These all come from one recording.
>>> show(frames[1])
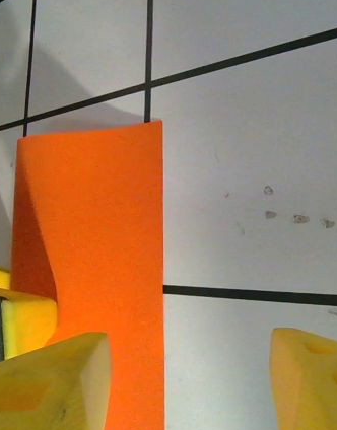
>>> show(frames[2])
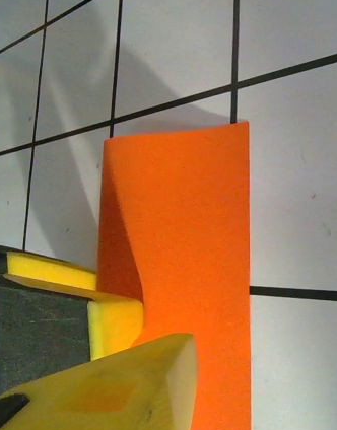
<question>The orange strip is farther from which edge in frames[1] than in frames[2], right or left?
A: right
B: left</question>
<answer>A</answer>
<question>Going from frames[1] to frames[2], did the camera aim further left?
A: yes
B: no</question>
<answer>A</answer>
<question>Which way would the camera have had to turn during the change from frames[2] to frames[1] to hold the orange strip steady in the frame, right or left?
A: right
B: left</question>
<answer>B</answer>
